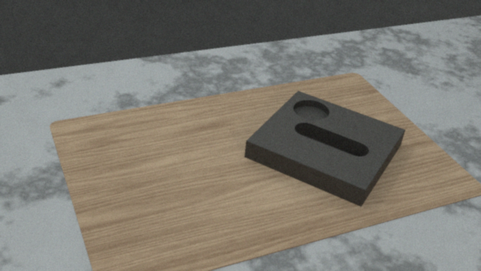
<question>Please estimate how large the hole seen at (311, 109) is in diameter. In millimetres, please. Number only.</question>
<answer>49</answer>
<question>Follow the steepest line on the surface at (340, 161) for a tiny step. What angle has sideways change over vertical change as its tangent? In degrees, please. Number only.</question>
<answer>90</answer>
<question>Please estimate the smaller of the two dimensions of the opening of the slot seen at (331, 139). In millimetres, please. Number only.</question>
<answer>30</answer>
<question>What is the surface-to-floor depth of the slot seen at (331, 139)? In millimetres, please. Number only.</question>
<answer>21</answer>
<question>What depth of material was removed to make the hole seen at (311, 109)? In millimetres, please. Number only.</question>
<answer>10</answer>
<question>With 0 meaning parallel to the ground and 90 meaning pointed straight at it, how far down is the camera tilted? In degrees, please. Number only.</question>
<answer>36</answer>
